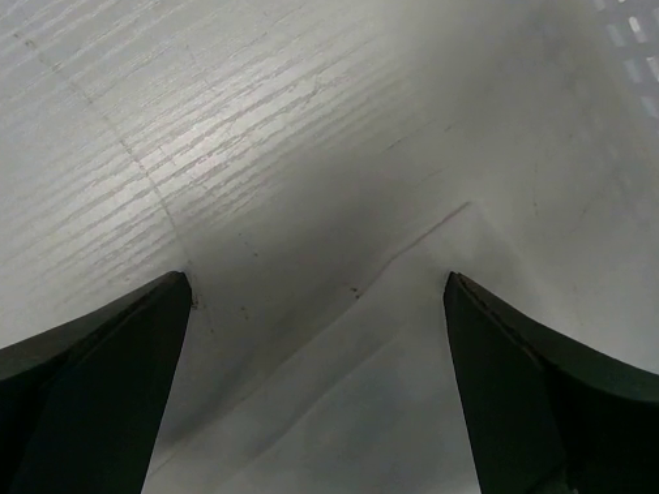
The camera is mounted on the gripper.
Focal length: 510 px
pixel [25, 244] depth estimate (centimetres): 14.7
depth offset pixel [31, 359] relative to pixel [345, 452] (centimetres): -7.9
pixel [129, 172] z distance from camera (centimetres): 14.6
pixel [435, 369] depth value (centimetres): 16.1
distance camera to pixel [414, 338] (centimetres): 15.9
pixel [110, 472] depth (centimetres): 10.0
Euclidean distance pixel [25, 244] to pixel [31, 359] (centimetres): 7.6
